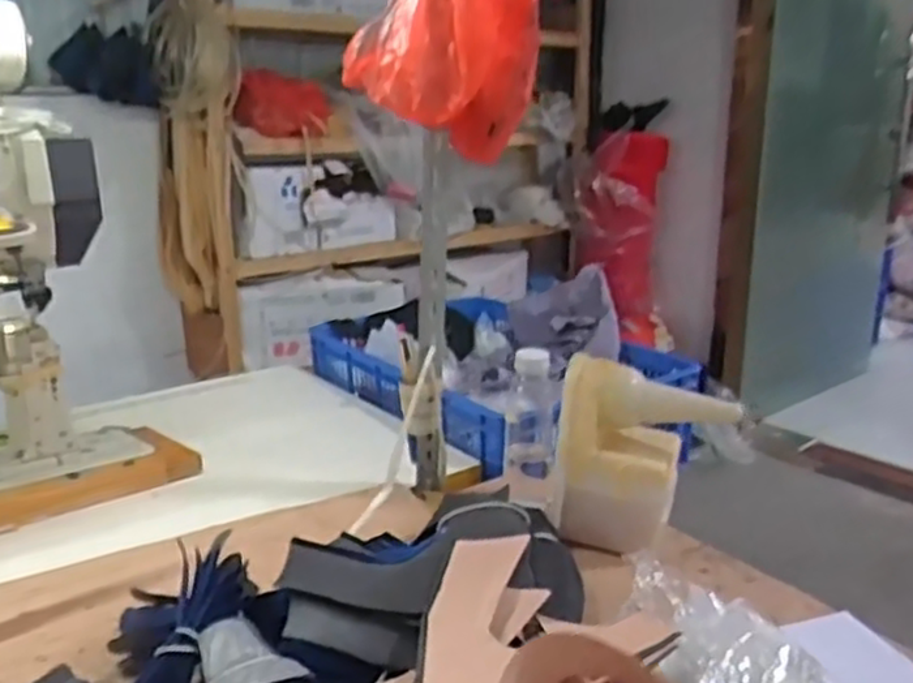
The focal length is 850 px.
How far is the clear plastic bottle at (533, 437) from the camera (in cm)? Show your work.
Endpoints: (533, 347), (533, 507)
Actual size ≈ 19.3 cm
Size in pixels = 507 − 347 = 160 px
Distance from the camera = focal length × actual size / size in pixels = 850 × 19.3 / 160 = 102.5 cm
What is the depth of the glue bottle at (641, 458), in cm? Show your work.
Endpoints: (636, 369), (577, 543)
Actual size ≈ 20.1 cm
Size in pixels = √((636 − 577)² + (543 − 369)²) = 184 px
Distance from the camera = focal length × actual size / size in pixels = 850 × 20.1 / 184 = 92.9 cm
